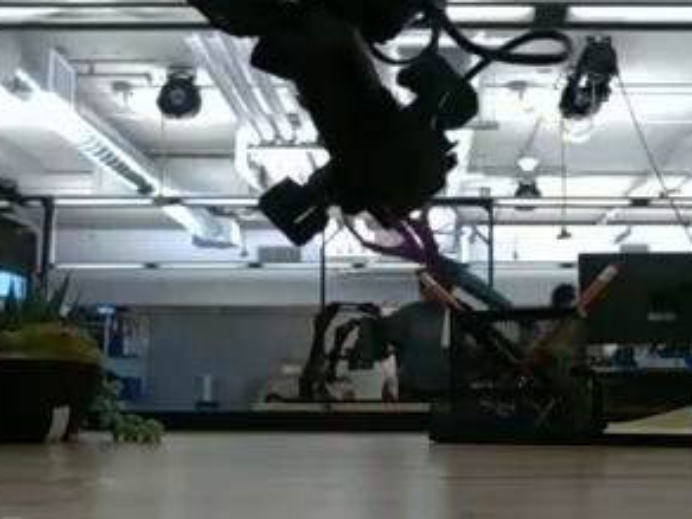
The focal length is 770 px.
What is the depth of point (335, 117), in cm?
53.7
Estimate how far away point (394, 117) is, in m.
0.552
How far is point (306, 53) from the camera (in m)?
0.487
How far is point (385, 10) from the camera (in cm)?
51.8
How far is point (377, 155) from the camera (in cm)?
54.3
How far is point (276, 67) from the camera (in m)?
0.484
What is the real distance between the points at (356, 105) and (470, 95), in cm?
11.1
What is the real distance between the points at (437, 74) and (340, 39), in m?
0.127
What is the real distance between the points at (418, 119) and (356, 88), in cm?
5.3
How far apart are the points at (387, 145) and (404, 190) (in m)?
0.037
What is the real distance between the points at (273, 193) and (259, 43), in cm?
12.4
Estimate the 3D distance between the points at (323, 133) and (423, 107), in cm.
9.6
